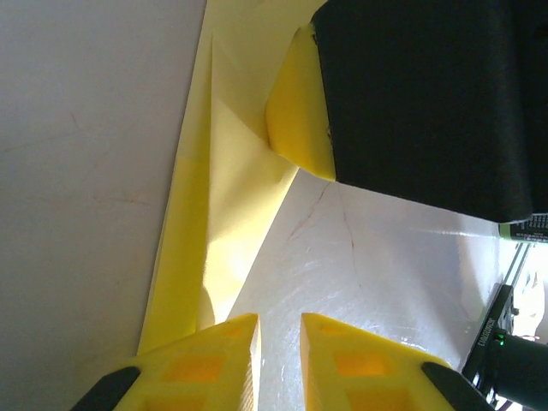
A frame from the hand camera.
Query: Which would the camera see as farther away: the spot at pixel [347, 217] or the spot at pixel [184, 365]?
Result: The spot at pixel [347, 217].
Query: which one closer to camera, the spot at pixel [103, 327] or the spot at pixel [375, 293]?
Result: The spot at pixel [103, 327].
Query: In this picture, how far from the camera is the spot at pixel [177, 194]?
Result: About 9.4cm.
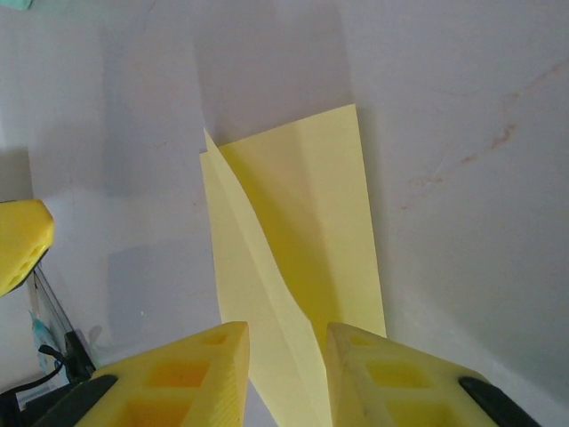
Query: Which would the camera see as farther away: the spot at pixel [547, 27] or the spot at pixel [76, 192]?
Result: The spot at pixel [76, 192].
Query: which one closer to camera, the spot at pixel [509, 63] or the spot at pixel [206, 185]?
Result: The spot at pixel [509, 63].
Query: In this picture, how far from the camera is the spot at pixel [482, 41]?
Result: About 8.2cm.
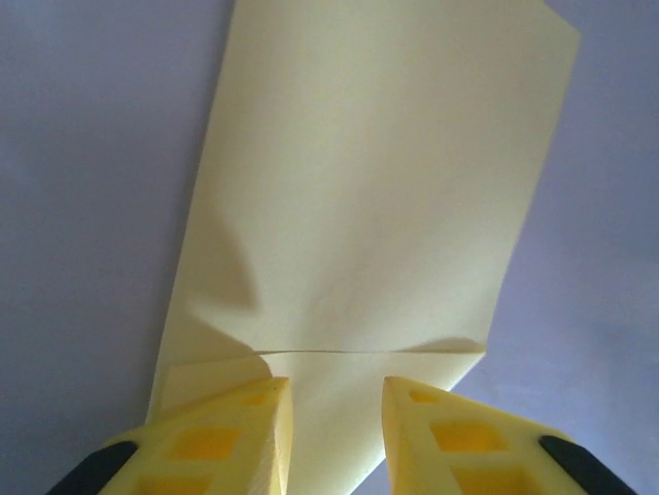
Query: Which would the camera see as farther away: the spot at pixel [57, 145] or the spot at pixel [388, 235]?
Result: The spot at pixel [388, 235].
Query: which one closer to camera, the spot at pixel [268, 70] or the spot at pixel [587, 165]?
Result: The spot at pixel [268, 70].
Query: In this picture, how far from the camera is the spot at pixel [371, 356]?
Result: About 10.8cm.
